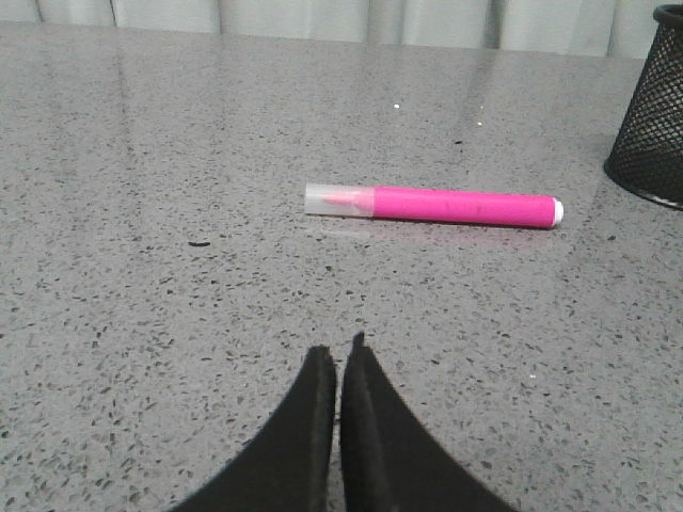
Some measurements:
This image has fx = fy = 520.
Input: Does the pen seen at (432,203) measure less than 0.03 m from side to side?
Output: yes
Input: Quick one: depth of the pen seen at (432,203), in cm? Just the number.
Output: 26.3
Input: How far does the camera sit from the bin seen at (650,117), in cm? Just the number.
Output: 29.3
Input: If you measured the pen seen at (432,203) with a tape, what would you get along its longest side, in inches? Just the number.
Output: 5.1
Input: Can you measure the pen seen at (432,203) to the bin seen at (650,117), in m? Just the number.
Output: 0.137
